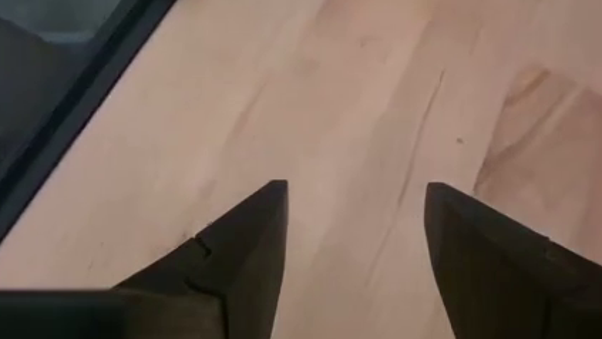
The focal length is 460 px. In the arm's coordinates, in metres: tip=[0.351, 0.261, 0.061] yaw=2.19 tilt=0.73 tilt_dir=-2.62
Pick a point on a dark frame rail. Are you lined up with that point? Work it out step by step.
Dark frame rail: at (84, 104)
Spot straight below the gripper: (331, 236)
Gap right in the image ≈ -0.099 m
Gap up in the image ≈ 0.049 m
Image right, in the arm's axes = (cos(yaw), sin(yaw)) = (cos(2.19), sin(2.19)) = (-0.580, 0.814)
Image up, in the arm's axes = (-sin(yaw), cos(yaw)) = (-0.814, -0.580)
Move = gap right × image right + gap up × image up = -0.099 × (-0.580, 0.814) + 0.049 × (-0.814, -0.580) = (0.018, -0.109) m
New position = tip + move = (0.351, 0.261) + (0.018, -0.109) = (0.369, 0.152) m
Distance to move = √(0.018² + (-0.109)²) = 0.110 m
Lined up (within 0.02 m)? 0.110 ≥ 0.02, so no
